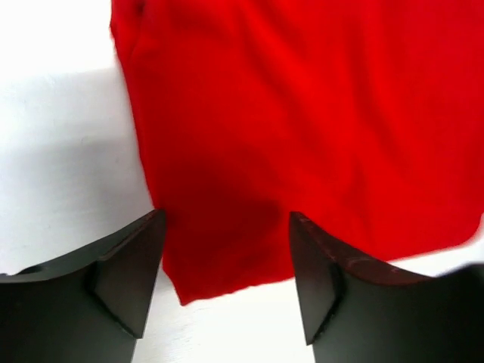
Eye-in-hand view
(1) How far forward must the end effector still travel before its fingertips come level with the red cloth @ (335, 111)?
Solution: ~0.063 m
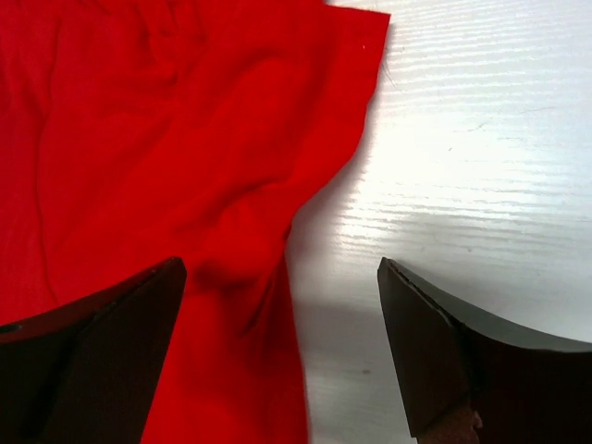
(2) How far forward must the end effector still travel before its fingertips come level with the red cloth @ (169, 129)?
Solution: ~0.083 m
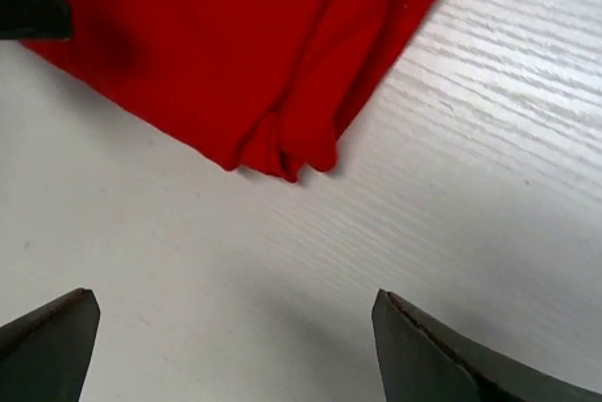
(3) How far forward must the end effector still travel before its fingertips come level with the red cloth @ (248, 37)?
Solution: ~0.138 m
